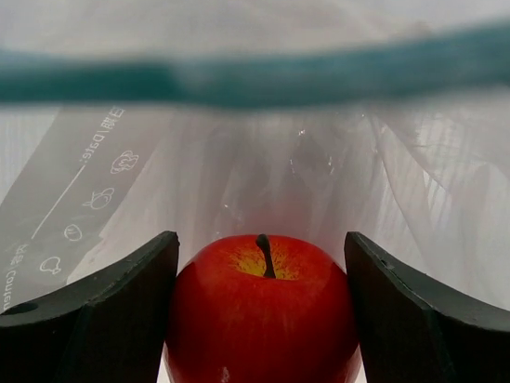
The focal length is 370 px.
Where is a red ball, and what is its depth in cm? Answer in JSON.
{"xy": [263, 326], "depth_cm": 10.5}
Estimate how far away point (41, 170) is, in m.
0.184
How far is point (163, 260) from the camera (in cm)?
12.1
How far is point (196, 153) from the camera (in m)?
0.172
